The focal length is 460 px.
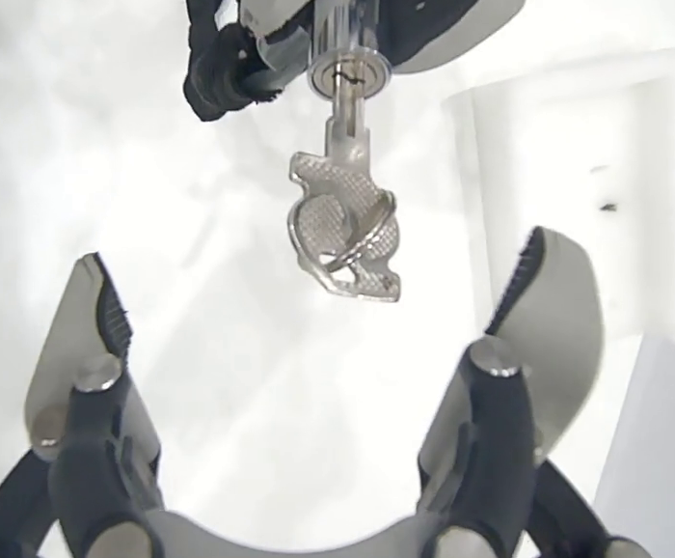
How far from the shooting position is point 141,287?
1.157ft

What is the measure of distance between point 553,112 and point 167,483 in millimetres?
451

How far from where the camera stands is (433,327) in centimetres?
42.0

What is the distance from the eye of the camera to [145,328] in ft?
1.192

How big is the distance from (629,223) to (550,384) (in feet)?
1.306

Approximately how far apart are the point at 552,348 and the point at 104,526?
0.254ft

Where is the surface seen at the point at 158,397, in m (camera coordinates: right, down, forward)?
(-0.152, 0.099, 0.383)

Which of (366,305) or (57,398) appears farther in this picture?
(366,305)

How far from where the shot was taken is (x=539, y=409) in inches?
3.31

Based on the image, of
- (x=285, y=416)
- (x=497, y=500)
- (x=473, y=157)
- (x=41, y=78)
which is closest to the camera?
(x=497, y=500)

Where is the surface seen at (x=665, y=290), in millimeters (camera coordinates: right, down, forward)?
(283, 10, 403)

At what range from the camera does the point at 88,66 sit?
29.7 centimetres

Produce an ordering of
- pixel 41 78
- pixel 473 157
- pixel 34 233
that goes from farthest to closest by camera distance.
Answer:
pixel 473 157 > pixel 34 233 > pixel 41 78

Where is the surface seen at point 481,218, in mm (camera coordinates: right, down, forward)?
(121, -51, 398)

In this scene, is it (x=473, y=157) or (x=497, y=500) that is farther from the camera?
(x=473, y=157)

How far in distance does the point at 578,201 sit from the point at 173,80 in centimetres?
34.4

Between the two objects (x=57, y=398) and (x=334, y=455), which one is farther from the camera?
(x=334, y=455)

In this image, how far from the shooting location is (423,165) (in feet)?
1.221

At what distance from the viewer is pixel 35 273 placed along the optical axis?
0.332 metres

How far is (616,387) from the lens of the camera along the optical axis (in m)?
0.484

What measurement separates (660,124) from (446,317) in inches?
9.14

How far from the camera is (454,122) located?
366mm

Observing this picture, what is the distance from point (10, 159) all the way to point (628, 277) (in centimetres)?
51.7
